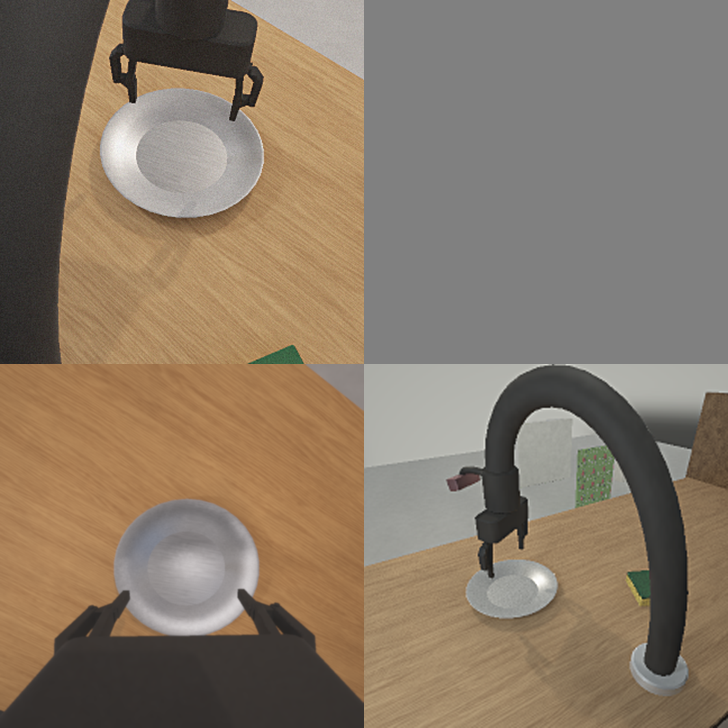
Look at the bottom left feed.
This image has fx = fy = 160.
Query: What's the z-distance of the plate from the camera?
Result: approx. 24.8 cm
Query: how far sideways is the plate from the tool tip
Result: right 0.5 cm
